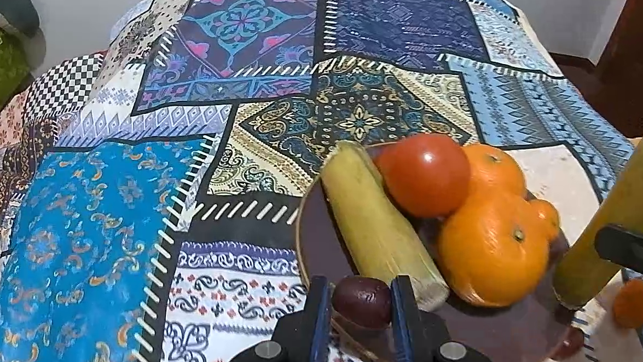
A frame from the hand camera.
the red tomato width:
1.8 inches
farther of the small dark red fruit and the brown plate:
the brown plate
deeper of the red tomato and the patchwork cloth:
the patchwork cloth
